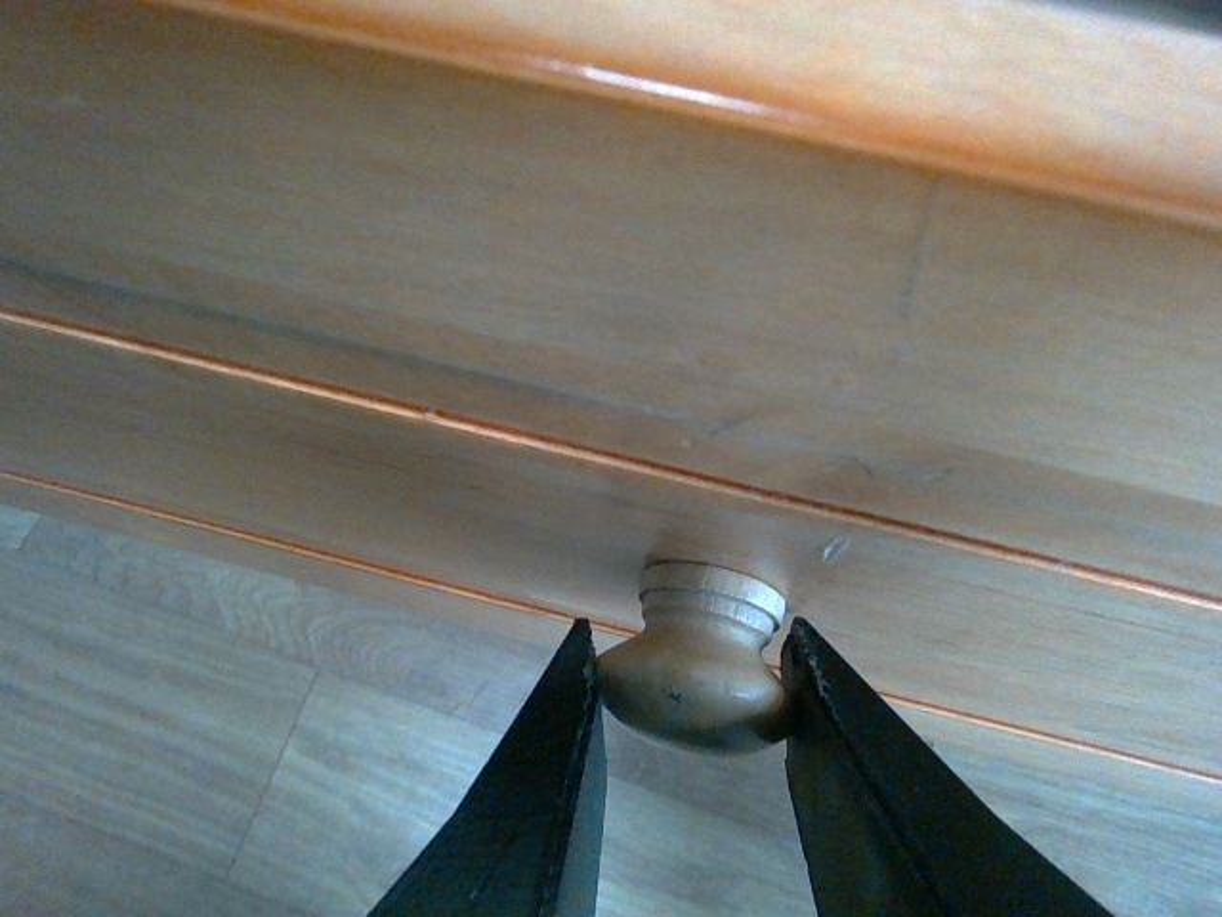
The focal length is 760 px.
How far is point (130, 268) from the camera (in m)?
0.066
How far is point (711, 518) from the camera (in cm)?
8.0
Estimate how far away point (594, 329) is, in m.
0.061
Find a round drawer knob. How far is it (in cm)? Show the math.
Location: (697, 658)
Opposite edges: (700, 562), (700, 751)
Size in the image = 751 - 562 = 189 px
Physical size ≈ 2.1 cm
Depth = focal length · physical size / size in the image = 760 · 2.1 / 189 = 8.4 cm
